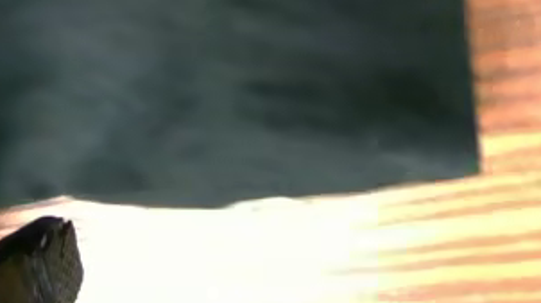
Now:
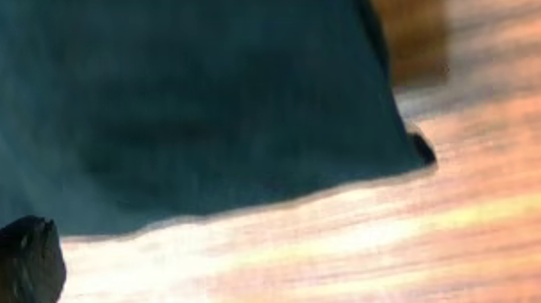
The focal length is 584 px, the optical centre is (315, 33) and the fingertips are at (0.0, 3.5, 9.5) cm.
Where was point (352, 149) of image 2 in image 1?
[436, 151]
